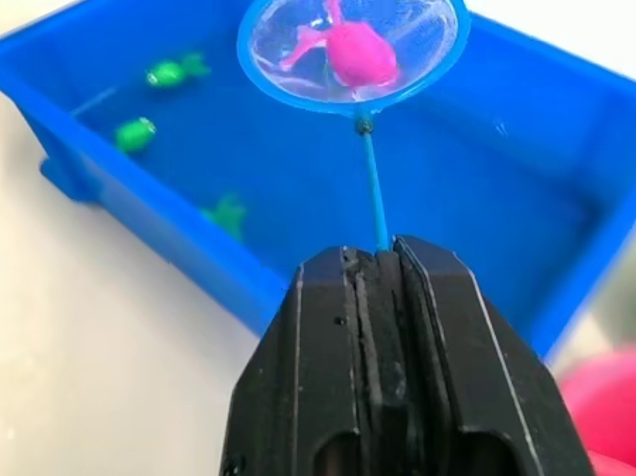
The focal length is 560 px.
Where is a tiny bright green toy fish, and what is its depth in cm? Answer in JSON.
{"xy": [170, 74], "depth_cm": 34.3}
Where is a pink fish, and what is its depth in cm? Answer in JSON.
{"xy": [361, 54], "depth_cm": 18.5}
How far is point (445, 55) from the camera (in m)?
0.181
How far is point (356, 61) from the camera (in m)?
0.185
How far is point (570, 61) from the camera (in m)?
0.261
